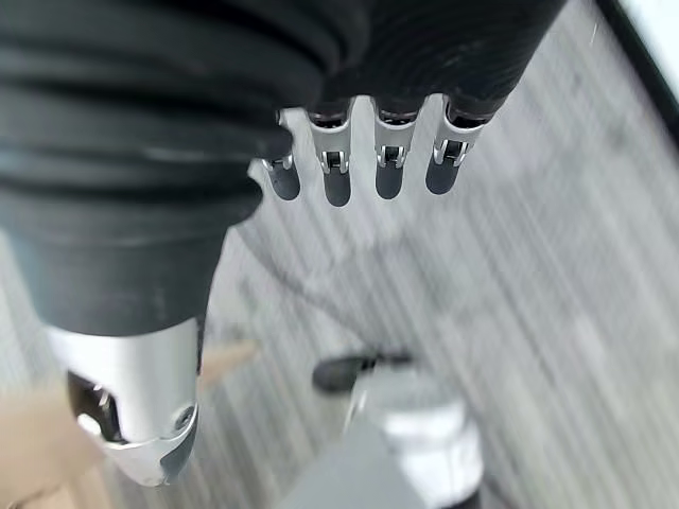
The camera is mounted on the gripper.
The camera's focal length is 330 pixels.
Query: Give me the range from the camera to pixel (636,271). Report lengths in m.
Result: 0.55 m
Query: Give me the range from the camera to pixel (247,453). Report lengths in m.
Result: 0.62 m
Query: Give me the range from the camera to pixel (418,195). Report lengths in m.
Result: 0.60 m
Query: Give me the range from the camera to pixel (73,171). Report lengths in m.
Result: 0.05 m
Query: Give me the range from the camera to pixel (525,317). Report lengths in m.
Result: 0.57 m
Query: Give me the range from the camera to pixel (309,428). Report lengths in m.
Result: 0.61 m
